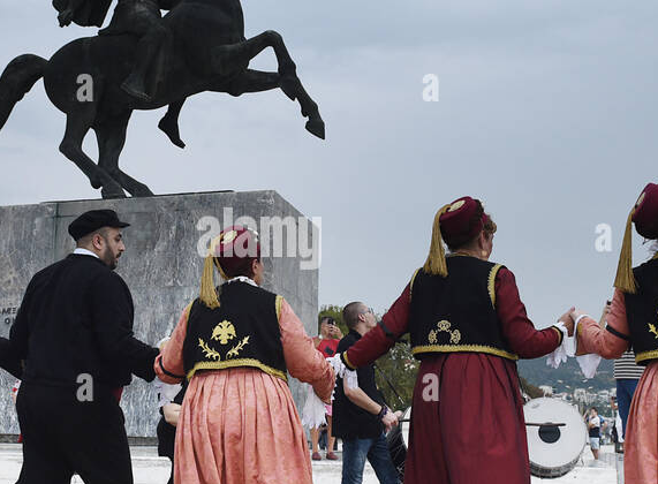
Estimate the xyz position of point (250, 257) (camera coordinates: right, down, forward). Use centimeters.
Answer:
(-37, 7, 479)

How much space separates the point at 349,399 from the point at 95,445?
2.46 meters

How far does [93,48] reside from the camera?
43.3 feet

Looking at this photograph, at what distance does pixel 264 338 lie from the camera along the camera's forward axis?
462 cm

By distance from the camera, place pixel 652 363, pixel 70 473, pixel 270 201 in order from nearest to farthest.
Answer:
pixel 652 363 → pixel 70 473 → pixel 270 201

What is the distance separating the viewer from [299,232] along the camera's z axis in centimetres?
1259

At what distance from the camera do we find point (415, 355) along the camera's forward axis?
4.75 m

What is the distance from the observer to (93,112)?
13.2m

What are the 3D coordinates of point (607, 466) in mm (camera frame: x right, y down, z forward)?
(2740, 2215, 10170)

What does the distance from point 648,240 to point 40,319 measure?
9.68 feet

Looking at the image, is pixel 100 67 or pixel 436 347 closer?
pixel 436 347

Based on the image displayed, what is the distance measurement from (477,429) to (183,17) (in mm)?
9456

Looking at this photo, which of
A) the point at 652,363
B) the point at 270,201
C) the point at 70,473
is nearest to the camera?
the point at 652,363

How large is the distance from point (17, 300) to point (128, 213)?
1783 mm

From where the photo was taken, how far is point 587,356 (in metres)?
4.46

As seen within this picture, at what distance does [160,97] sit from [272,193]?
219 cm

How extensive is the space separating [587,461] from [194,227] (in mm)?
5175

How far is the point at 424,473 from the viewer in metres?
4.49

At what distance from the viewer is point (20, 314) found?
5.26 meters

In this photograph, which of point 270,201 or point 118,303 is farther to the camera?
point 270,201

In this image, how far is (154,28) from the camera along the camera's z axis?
1272 cm

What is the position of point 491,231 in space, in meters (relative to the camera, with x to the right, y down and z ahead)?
(0.75, -0.05, 4.83)

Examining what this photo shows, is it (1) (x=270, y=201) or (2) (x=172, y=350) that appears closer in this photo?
(2) (x=172, y=350)
